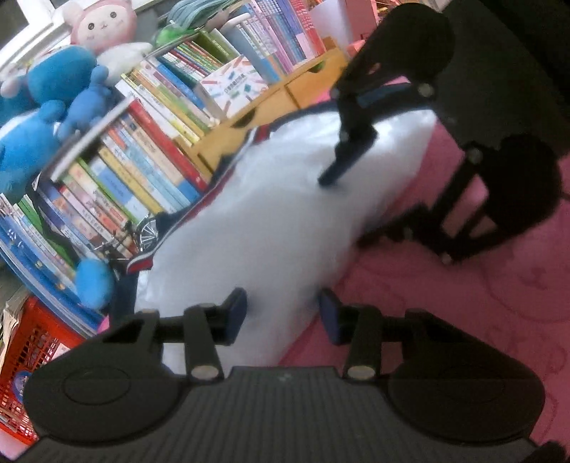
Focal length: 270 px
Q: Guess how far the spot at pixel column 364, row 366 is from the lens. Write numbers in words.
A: Sixty-one millimetres.
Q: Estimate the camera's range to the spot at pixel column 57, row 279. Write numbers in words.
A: Three hundred four millimetres.
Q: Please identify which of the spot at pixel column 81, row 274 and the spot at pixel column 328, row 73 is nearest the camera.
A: The spot at pixel column 81, row 274.
